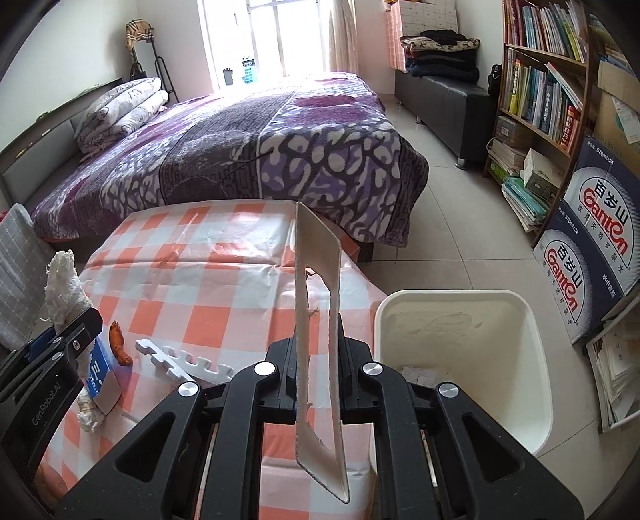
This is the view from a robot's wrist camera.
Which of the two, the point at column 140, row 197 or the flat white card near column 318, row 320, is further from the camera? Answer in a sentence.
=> As for the point at column 140, row 197 and the flat white card near column 318, row 320, the farther away is the point at column 140, row 197.
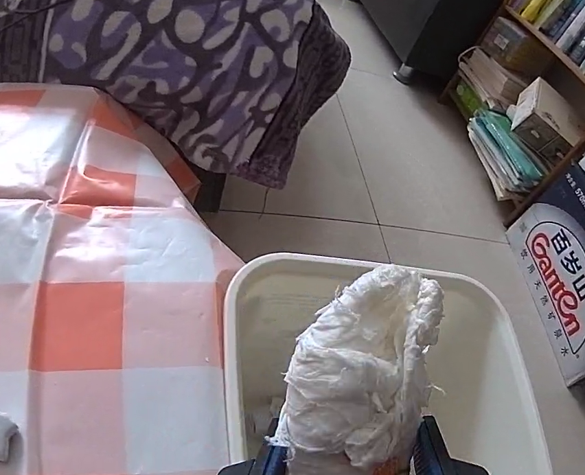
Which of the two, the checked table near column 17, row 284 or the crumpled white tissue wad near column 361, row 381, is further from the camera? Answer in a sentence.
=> As for the checked table near column 17, row 284 and the crumpled white tissue wad near column 361, row 381, the farther away is the checked table.
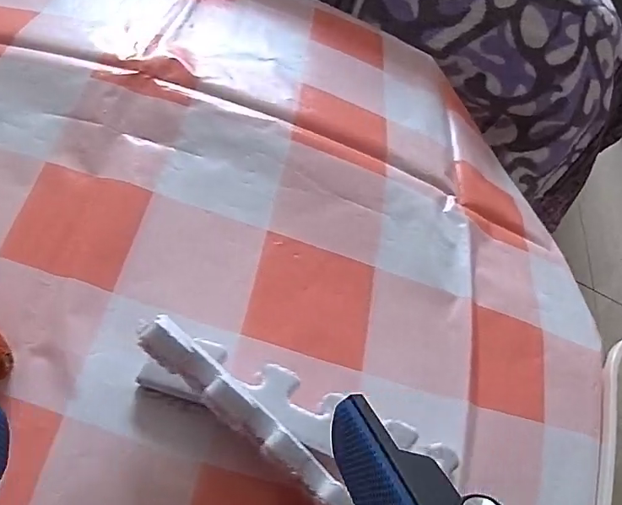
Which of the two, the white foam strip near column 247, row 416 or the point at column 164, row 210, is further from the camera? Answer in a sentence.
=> As for the white foam strip near column 247, row 416 and the point at column 164, row 210, the farther away is the point at column 164, row 210.
